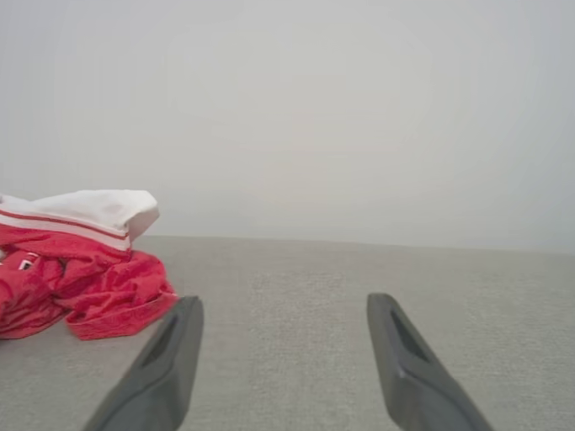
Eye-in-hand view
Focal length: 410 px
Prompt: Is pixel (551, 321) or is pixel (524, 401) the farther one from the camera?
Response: pixel (551, 321)

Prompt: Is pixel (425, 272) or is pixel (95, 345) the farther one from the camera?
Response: pixel (425, 272)

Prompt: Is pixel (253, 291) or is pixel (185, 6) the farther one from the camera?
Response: pixel (185, 6)

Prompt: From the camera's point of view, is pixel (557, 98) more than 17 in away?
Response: yes

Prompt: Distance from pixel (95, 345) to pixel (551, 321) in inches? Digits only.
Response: 15.3

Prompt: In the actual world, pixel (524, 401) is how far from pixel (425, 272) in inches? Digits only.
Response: 7.1

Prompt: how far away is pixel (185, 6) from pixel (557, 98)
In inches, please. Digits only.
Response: 22.2

